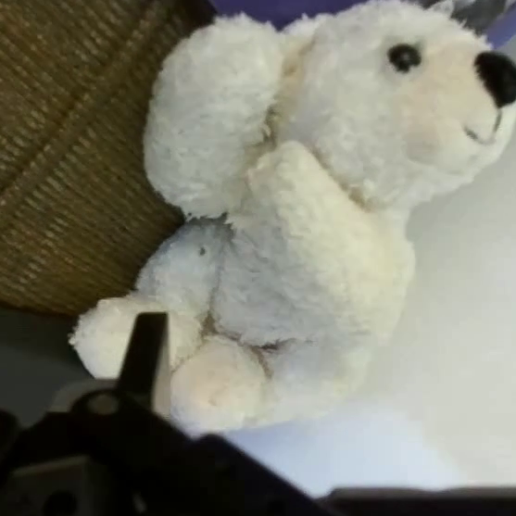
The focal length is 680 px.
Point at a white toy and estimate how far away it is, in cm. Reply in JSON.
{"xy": [316, 245], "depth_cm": 20.0}
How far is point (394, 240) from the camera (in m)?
0.211
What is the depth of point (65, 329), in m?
0.253
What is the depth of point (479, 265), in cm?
33.3
